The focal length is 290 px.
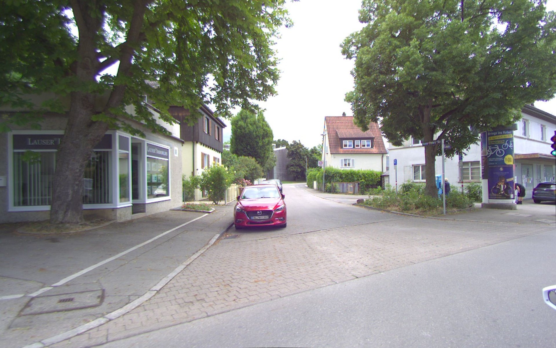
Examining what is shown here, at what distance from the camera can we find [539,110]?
22414 mm

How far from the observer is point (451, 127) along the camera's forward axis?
12528mm

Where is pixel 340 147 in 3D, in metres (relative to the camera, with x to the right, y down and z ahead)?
(9.14, -4.10, 43.00)

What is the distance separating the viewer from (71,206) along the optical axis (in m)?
7.93

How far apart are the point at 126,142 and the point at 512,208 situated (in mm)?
16628

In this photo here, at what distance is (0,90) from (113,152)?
294cm

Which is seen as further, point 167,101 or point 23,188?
point 23,188

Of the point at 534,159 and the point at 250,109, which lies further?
the point at 534,159

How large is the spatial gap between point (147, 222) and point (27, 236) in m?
2.99

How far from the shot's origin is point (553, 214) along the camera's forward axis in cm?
1149

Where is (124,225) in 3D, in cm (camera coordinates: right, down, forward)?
(-475, 144, 870)

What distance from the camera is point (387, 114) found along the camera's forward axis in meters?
17.0

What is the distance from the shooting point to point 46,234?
7.04 metres

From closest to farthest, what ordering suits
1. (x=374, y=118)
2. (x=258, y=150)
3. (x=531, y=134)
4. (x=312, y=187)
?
(x=374, y=118), (x=531, y=134), (x=312, y=187), (x=258, y=150)

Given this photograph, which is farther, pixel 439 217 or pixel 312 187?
pixel 312 187

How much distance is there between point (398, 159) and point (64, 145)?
84.0 ft

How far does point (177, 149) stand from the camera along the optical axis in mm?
14926

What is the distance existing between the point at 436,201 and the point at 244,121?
3124cm

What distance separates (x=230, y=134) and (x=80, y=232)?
114 feet

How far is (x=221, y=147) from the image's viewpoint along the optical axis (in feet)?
109

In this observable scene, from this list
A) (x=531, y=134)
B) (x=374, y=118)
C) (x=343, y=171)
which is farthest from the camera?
(x=343, y=171)

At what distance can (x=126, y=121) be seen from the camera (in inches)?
393

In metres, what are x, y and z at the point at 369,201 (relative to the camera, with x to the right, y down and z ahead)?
(5.26, 1.44, 16.88)
